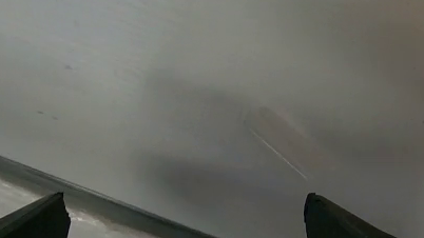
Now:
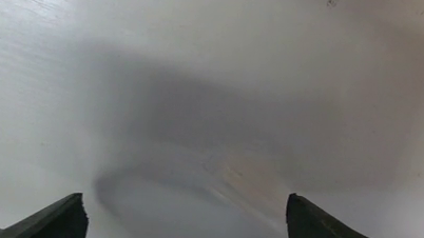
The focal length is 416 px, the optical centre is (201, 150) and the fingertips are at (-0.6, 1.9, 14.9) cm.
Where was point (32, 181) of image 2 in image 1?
[104, 136]
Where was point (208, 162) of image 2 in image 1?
[248, 120]
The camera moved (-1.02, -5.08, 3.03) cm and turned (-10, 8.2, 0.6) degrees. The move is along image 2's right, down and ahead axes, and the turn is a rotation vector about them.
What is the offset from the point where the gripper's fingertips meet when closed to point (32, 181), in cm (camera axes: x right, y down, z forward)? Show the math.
In image 1: (104, 136)
Lens distortion: small
Corrected for the turn = (104, 136) rotated by (10, -8.2, -0.6) degrees = (35, 61)
Parallax in y = 61 - 181 = -120 px
Pixels from centre = 61 - 150 = -89 px
Depth = (focal length · move down - pixels from centre · move ahead) / parallax = (416 · (-5.08) - (-89) · 3.03) / (-120) = (-2113.28 - (-269.67)) / (-120) = -1843.61 / (-120) = 15.4 cm
Right of the camera = (x - centre x) · depth / focal length = (32 - 201) · 15.4 / 416 = -6.3 cm
Down from the camera = (y - centre y) · depth / focal length = (181 - 150) · 15.4 / 416 = 1.1 cm
From the fingertips = (right, down, depth) - fingertips = (-6.3, 1.1, 15.4) - (-0.6, 1.9, 14.9) = (-5.7, -0.8, 0.5) cm
Between the fingers? no
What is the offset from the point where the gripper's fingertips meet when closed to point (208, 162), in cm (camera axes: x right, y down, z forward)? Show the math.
In image 1: (248, 120)
Lens distortion: small
Corrected for the turn = (248, 120) rotated by (10, -8.2, -0.6) degrees = (188, 45)
Parallax in y = 45 - 162 = -117 px
Pixels from centre = 45 - 150 = -105 px
Depth = (focal length · move down - pixels from centre · move ahead) / parallax = (416 · (-5.08) - (-105) · 3.03) / (-117) = (-2113.28 - (-318.15)) / (-117) = -1795.13 / (-117) = 15.3 cm
Right of the camera = (x - centre x) · depth / focal length = (208 - 201) · 15.3 / 416 = 0.3 cm
Down from the camera = (y - centre y) · depth / focal length = (162 - 150) · 15.3 / 416 = 0.4 cm
From the fingertips = (right, down, depth) - fingertips = (0.3, 0.4, 15.3) - (-0.6, 1.9, 14.9) = (0.9, -1.5, 0.4) cm
Between the fingers? maybe
